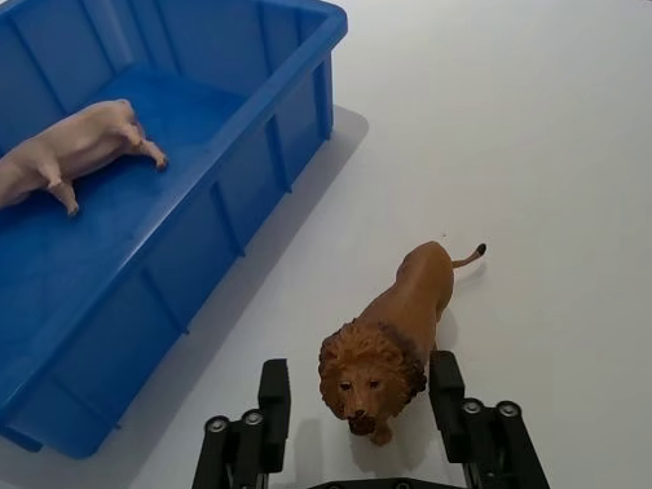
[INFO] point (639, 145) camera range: 28.9 cm.
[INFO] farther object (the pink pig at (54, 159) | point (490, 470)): The pink pig at (54, 159).
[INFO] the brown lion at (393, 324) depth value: 16.8 cm.
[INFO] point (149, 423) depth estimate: 20.8 cm.
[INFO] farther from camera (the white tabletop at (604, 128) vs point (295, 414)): The white tabletop at (604, 128).
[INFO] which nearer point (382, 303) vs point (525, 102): Point (382, 303).
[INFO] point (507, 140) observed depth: 29.8 cm.
